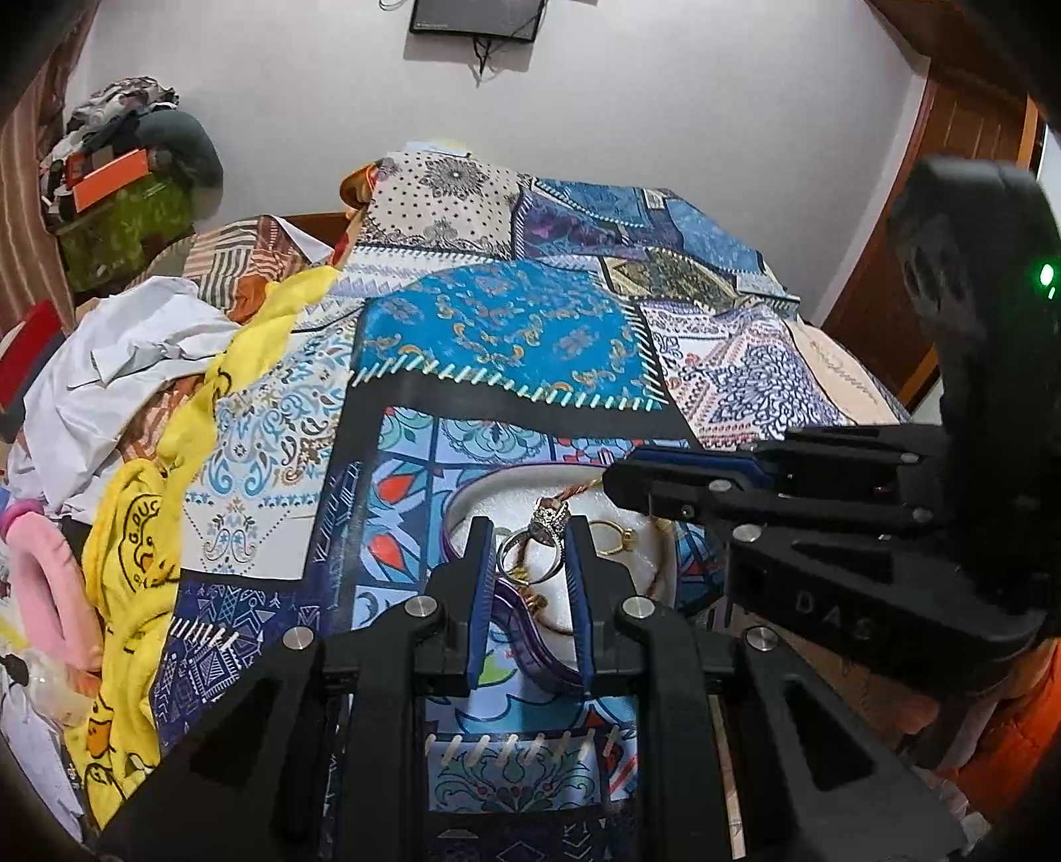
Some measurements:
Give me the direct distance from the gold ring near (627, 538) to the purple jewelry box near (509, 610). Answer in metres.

I'd say 0.059 m.

